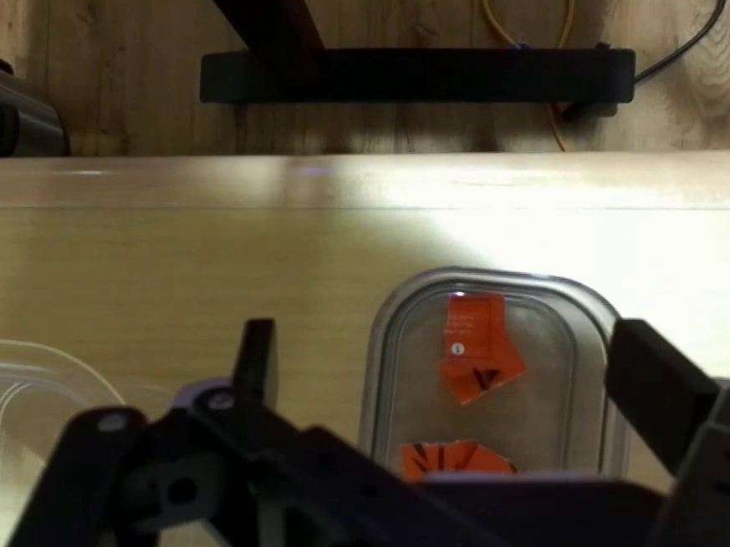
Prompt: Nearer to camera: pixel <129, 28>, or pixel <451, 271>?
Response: Pixel <451, 271>.

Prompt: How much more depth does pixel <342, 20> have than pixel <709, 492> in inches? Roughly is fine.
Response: Around 38 inches.

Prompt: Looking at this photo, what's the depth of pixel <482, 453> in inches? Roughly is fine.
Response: Around 9 inches.

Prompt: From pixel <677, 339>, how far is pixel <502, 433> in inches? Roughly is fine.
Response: Around 3 inches.

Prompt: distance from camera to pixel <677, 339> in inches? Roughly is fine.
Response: Around 10 inches.

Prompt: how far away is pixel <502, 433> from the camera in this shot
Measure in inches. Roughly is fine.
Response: Around 10 inches.

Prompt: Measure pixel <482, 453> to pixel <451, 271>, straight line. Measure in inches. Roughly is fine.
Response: Around 3 inches.

